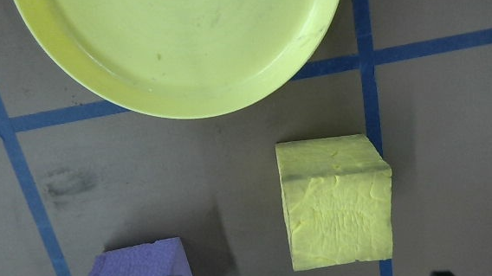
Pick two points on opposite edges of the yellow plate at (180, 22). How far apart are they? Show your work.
Actual span ≈ 17.0 cm
Edge pixels: (26, 22), (330, 22)
Span in the image = 330 − 26 = 304 px
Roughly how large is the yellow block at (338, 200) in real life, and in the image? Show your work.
Actual span ≈ 8.0 cm
Edge pixels: (330, 138), (346, 262)
Span in the image = √((346 − 330)² + (262 − 138)²) = 125 px
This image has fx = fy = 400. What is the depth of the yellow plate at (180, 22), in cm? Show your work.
Depth = focal length × actual span ÷ span in the image = 400 × 17.0 ÷ 304 = 22.4 cm
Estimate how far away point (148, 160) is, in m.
0.271
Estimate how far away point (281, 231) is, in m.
0.295
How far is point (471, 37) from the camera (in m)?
0.261
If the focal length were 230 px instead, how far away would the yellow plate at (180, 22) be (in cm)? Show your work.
Depth = focal length × actual span ÷ span in the image = 230 × 17.0 ÷ 304 = 12.9 cm
